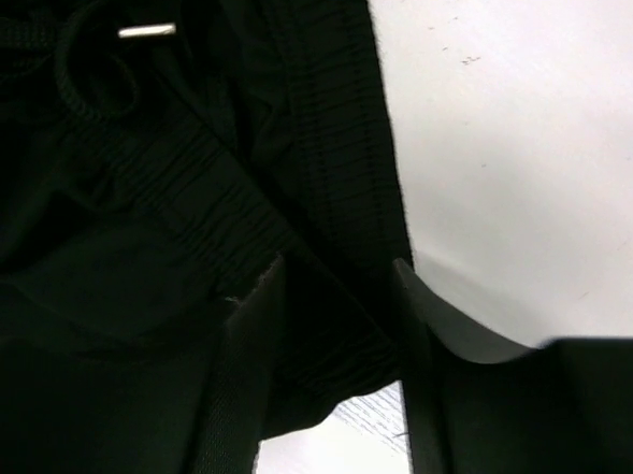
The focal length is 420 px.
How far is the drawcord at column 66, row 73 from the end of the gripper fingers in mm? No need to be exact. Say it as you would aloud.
One hundred eleven millimetres
